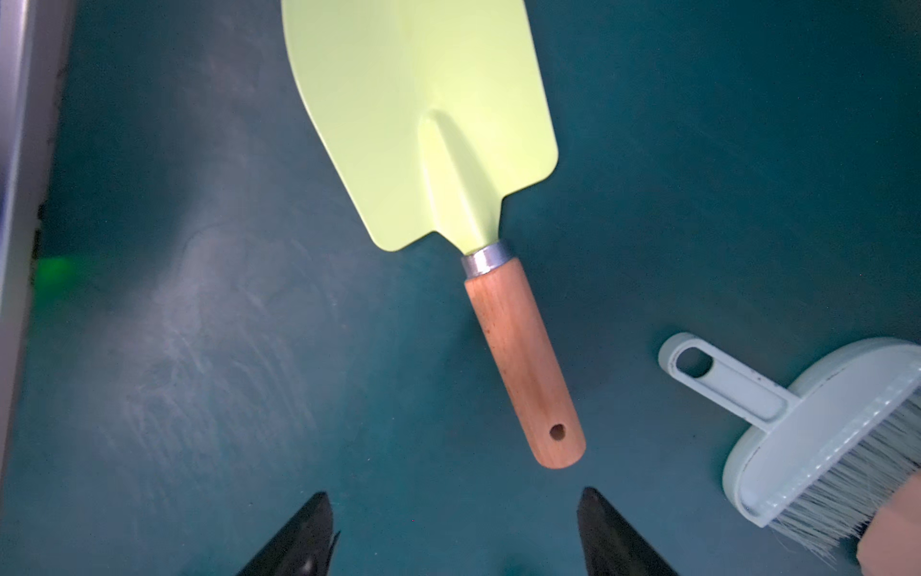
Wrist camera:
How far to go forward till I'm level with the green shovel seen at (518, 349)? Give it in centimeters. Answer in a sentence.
The axial distance from the jaws to the green shovel seen at (518, 349) is 3.8 cm.

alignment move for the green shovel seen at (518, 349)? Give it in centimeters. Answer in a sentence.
Depth aside, aligning with the green shovel seen at (518, 349) needs a move of 2.4 cm right and 1.9 cm up.

